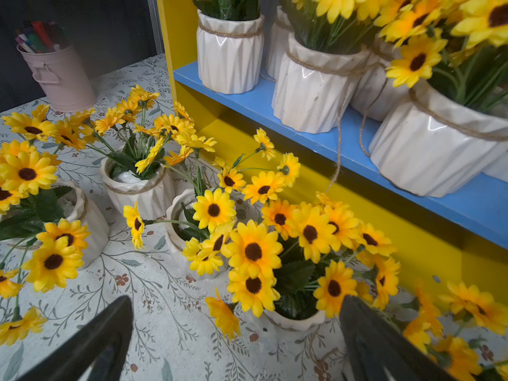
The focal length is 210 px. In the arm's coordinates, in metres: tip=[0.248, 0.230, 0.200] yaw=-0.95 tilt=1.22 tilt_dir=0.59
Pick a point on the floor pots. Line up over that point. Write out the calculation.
Floor pots: pixel (139, 194)
Spot straight below the gripper: (225, 364)
Offset right in the image ~ -0.126 m
Offset up in the image ~ 0.158 m
Image right, in the arm's axes = (cos(yaw), sin(yaw)) = (cos(-0.95), sin(-0.95)) = (0.582, -0.813)
Image up, in the arm's axes = (-sin(yaw), cos(yaw)) = (0.813, 0.582)
Move = offset right * image right + offset up * image up = -0.126 * (0.582, -0.813) + 0.158 * (0.813, 0.582) = (0.055, 0.194) m
Target = tip + move = (0.248, 0.230) + (0.055, 0.194) = (0.303, 0.424) m
Distance to move = sqrt(0.055**2 + 0.194**2) = 0.202 m
Lined up to begin with (within 0.02 m)? 0.202 >= 0.02, so no
